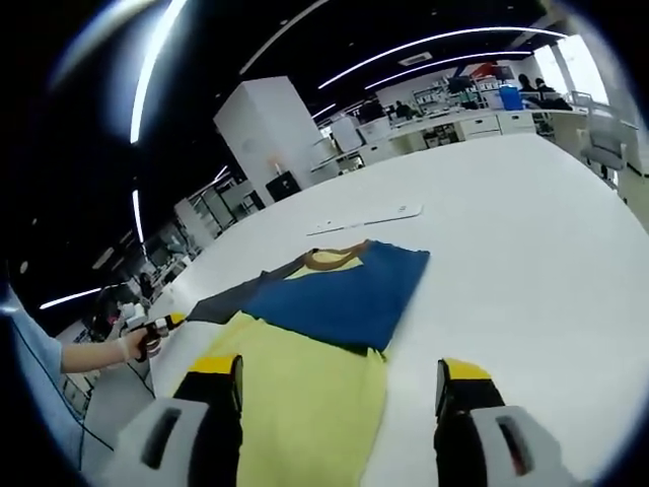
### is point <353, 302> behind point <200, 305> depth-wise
No.

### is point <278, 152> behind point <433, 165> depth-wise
Yes.

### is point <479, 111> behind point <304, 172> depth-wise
No.

